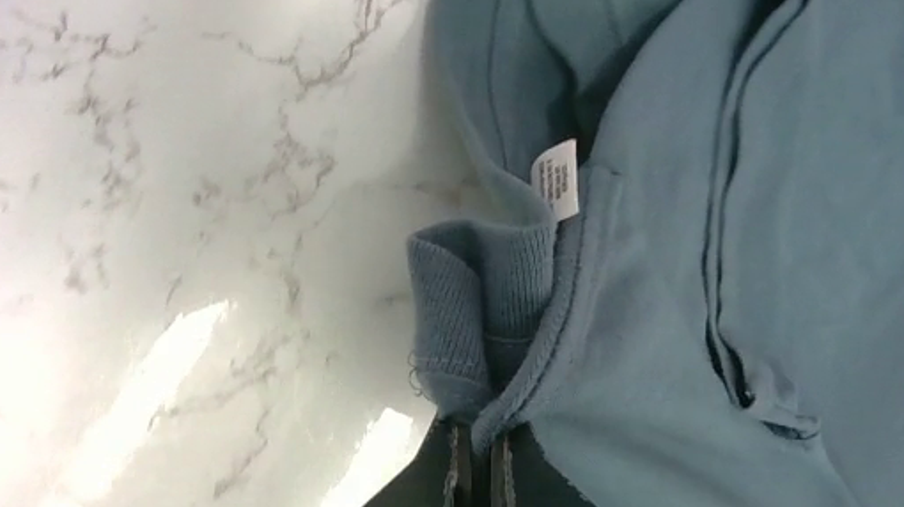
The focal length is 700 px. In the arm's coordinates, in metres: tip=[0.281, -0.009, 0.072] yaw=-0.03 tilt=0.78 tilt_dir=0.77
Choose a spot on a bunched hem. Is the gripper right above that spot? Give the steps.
Bunched hem: pixel (481, 406)
Where the gripper would land: (353, 328)
Offset right in the picture: about -0.006 m, ignoring height (the point only appears right of the landing spot because of the viewpoint)
Offset up in the picture: about 0.007 m, ignoring height (the point only appears below the landing spot because of the viewpoint)
Picture right, in the arm's axes = (cos(yaw), sin(yaw)) = (cos(-0.03), sin(-0.03)) = (1.000, -0.030)
Picture up, in the arm's axes = (-sin(yaw), cos(yaw)) = (0.030, 1.000)
Move = offset right * picture right + offset up * picture up = -0.006 * (1.000, -0.030) + 0.007 * (0.030, 1.000) = (-0.006, 0.007) m
Goal = tip + move = (0.281, -0.009) + (-0.006, 0.007) = (0.275, -0.002) m
Distance to move = sqrt((-0.006)^2 + 0.007^2) = 0.009 m
Lined up (within 0.02 m)? 0.009 < 0.02, so yes
